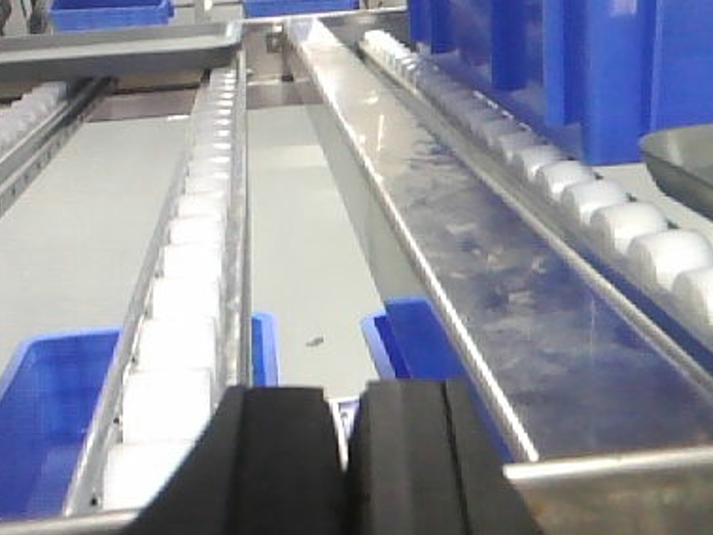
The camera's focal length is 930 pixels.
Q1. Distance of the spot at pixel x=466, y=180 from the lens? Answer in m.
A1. 0.345 meters.

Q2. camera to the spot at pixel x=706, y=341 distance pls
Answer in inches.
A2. 11.2 inches.

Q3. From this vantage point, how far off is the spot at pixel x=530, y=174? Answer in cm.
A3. 44.4 centimeters.

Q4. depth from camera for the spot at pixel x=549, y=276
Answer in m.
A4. 0.257 meters.

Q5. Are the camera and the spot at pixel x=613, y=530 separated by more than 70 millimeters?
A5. Yes.

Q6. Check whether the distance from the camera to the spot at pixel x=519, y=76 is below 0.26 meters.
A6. No.

